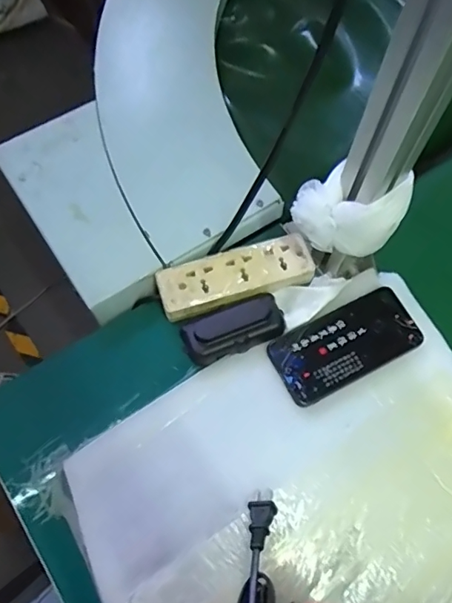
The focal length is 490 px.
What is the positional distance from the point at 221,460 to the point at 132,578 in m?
0.131

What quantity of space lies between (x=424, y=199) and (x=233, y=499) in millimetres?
517

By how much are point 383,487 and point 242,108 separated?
51.8cm

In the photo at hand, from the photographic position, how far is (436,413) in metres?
0.491

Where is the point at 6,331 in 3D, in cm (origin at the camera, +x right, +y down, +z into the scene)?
(-61.6, 8.5, 137.8)

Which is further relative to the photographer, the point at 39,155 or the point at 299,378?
the point at 39,155

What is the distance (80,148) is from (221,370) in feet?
1.030

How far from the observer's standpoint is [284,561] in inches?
17.15

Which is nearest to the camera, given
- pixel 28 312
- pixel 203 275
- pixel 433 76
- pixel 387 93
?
pixel 433 76

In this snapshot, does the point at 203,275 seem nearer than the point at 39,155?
Yes

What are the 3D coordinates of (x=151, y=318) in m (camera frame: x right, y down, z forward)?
(-0.081, 0.019, 0.536)

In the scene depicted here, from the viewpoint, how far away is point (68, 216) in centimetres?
54.2

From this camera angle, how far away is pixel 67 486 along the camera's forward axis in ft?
1.520

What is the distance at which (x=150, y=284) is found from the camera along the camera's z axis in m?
0.539

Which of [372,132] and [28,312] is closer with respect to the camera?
[372,132]

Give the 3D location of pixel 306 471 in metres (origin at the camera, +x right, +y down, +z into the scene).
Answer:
(0.078, 0.164, 0.465)

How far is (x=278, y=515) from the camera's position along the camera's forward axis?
1.479ft

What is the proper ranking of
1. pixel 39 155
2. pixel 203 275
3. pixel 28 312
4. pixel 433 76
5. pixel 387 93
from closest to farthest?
pixel 433 76 → pixel 387 93 → pixel 203 275 → pixel 39 155 → pixel 28 312

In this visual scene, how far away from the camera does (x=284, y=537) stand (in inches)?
17.45

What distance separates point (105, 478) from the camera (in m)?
0.466

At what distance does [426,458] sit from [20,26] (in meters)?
1.693

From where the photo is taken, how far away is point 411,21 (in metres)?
0.301

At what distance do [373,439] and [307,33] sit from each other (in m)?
0.594
